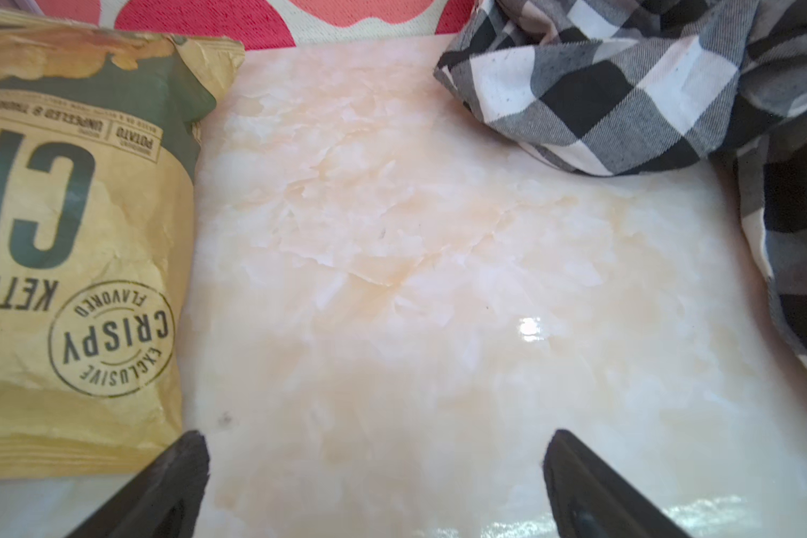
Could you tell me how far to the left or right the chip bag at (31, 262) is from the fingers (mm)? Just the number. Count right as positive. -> -143
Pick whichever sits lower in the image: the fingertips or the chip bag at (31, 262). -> the fingertips
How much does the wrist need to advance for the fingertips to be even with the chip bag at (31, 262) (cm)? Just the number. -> 6.5
